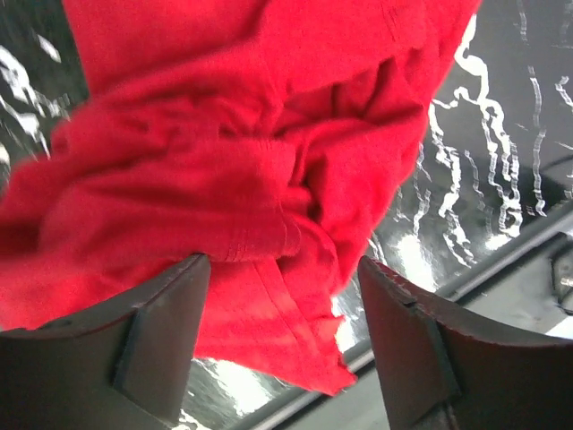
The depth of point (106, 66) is 16.8cm.
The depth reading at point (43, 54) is 17.4cm.
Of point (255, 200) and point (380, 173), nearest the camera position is point (255, 200).
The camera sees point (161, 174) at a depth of 15.7cm.
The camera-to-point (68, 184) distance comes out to 16.3cm.
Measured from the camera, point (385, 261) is 29.3cm away.
